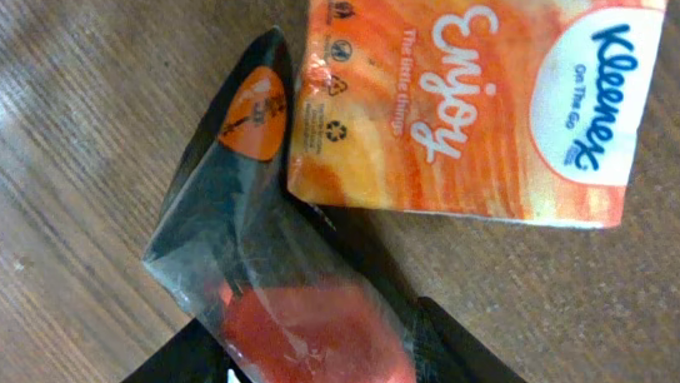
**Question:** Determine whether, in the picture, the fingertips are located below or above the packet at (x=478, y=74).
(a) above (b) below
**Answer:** (b)

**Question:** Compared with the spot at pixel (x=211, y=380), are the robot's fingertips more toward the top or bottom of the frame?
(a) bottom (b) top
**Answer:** (b)

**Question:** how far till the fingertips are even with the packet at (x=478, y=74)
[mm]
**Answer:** 10mm

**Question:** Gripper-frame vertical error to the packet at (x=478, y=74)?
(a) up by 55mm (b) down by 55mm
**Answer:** (a)

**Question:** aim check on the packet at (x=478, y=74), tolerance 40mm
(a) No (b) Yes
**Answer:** (a)

